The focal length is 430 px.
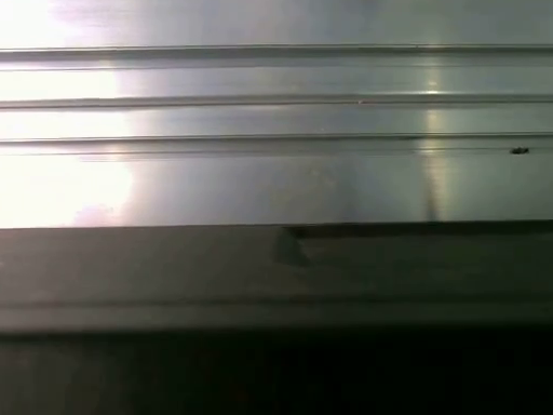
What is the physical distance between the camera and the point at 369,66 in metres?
0.20

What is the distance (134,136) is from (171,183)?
2.7 centimetres

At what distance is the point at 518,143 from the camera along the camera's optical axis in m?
0.20

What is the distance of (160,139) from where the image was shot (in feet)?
0.67

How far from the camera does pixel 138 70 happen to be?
198 mm

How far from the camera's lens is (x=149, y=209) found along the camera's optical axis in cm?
20.7

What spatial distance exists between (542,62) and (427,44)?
0.187 ft

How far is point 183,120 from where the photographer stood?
0.20 m

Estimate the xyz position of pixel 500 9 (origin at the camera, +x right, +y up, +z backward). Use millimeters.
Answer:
(103, 91, -193)

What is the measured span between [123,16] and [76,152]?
0.216ft

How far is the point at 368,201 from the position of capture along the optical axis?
0.676 feet

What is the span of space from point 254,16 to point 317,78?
39 millimetres

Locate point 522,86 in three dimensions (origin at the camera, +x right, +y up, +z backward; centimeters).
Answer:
(11.6, 5.7, -19.8)

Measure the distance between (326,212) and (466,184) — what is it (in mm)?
69

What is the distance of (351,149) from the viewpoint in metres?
0.20

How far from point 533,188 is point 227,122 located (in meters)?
0.15

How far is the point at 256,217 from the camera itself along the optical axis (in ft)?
0.68

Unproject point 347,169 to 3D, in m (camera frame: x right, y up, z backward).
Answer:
(0.034, 0.018, -0.205)
